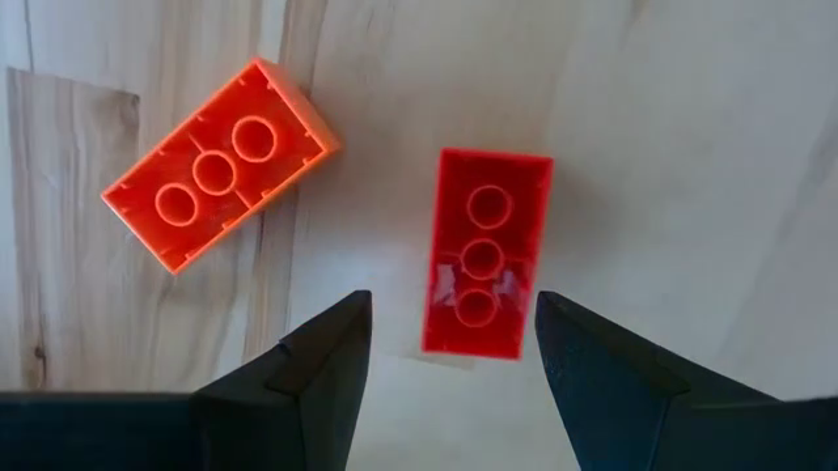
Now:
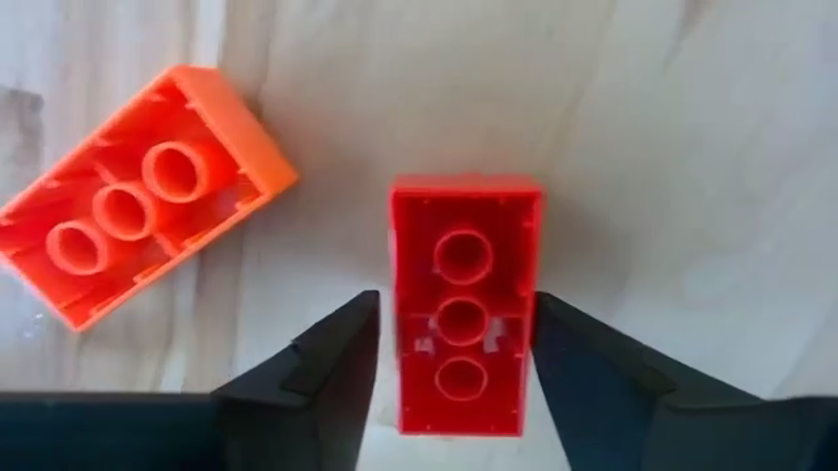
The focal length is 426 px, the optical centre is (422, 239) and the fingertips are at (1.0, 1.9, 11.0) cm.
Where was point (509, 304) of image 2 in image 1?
[519, 252]
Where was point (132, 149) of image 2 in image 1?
[221, 124]
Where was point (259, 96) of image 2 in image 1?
[311, 85]
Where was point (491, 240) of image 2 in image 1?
[511, 195]
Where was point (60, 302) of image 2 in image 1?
[161, 250]
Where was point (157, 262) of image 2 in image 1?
[238, 213]
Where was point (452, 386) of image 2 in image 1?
[467, 314]
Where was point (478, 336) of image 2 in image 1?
[493, 273]
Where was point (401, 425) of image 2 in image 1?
[423, 345]
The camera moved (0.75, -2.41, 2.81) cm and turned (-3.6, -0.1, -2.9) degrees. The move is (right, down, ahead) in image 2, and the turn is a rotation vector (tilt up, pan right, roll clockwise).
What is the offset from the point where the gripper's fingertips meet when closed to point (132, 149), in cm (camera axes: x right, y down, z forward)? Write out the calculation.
Match in image 1: (221, 124)
Lens distortion: small
With the camera's turn undone = (221, 124) rotated by (3.6, 0.1, 2.9) degrees = (225, 85)
Parallax in x = 225 - 132 = 93 px
Pixels from centre = 225 - 422 = -197 px
Depth = (focal length × move right - pixels from centre × move ahead) / parallax = (426 × 0.75 - (-197) × 2.81) / 93 = (319.5 - (-553.57)) / 93 = 873.07 / 93 = 9.4 cm
Right of the camera = (x - centre x) × depth / focal length = (132 - 422) × 9.4 / 426 = -6.4 cm
Down from the camera = (y - centre y) × depth / focal length = (149 - 239) × 9.4 / 426 = -2.0 cm
From the fingertips = (right, down, depth) - fingertips = (-6.4, -2.0, 9.4) - (1.0, 1.9, 11.0) = (-7.4, -3.9, -1.6) cm
Between the fingers? no
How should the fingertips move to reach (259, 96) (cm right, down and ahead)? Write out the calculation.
Match in image 1: (311, 85)
Lens distortion: small
With the camera's turn undone = (311, 85) rotated by (3.6, 0.1, 2.9) degrees = (318, 48)
Parallax in x = 318 - 259 = 59 px
Pixels from centre = 318 - 422 = -104 px
Depth = (focal length × move right - pixels from centre × move ahead) / parallax = (426 × 0.75 - (-104) × 2.81) / 59 = (319.5 - (-292.24)) / 59 = 611.74 / 59 = 10.4 cm
Right of the camera = (x - centre x) × depth / focal length = (259 - 422) × 10.4 / 426 = -4.0 cm
Down from the camera = (y - centre y) × depth / focal length = (96 - 239) × 10.4 / 426 = -3.5 cm
From the fingertips = (right, down, depth) - fingertips = (-4.0, -3.5, 10.4) - (1.0, 1.9, 11.0) = (-5.0, -5.4, -0.6) cm
Between the fingers? no
